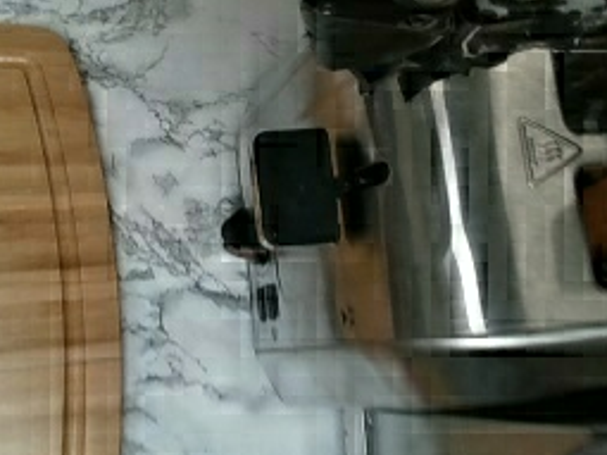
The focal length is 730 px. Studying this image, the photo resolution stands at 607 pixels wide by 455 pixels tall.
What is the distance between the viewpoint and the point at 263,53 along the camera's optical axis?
0.415 meters

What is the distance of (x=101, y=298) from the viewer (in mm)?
347

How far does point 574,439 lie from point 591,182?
79 mm

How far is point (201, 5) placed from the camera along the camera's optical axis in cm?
40.9

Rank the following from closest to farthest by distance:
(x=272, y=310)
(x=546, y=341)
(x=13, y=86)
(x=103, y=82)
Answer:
(x=546, y=341)
(x=272, y=310)
(x=13, y=86)
(x=103, y=82)

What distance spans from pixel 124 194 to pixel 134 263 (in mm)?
37

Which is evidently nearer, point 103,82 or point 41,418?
point 41,418

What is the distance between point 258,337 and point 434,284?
0.137 meters

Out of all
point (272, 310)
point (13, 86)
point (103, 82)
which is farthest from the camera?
point (103, 82)

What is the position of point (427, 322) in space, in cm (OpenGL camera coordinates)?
(3.8, -3.0, -23.2)

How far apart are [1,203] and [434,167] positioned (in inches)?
8.40

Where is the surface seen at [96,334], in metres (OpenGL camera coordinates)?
(-0.098, -0.051, -0.343)

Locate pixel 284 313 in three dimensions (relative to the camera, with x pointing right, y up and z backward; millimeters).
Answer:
(-8, -37, -314)

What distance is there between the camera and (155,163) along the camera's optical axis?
0.386m

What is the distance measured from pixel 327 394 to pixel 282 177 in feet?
0.347

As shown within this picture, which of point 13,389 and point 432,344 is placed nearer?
point 432,344

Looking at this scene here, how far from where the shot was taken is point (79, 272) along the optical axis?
0.346 m

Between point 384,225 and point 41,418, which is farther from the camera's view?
point 41,418

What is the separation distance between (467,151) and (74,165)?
0.205m

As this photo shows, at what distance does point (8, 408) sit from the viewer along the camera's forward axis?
325 mm

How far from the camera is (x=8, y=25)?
14.04 inches

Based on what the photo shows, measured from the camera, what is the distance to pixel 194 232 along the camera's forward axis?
0.386 m

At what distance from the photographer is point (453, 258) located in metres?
0.230
